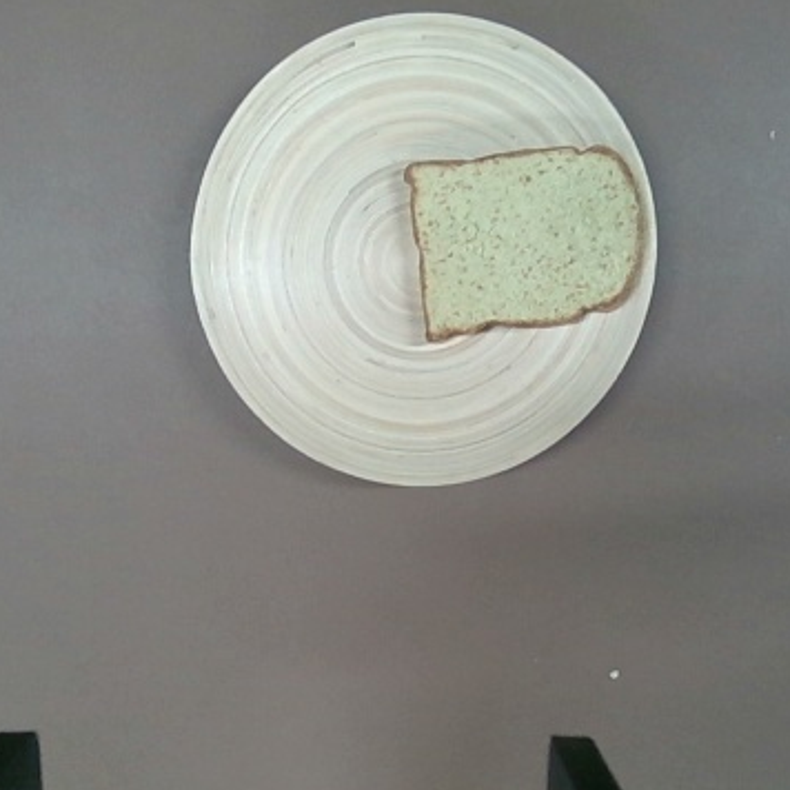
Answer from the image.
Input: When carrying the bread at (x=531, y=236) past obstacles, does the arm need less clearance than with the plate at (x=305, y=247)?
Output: yes
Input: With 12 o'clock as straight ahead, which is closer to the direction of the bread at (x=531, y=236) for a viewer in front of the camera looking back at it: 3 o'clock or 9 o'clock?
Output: 9 o'clock
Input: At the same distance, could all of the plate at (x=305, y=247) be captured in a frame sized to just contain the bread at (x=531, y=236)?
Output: no
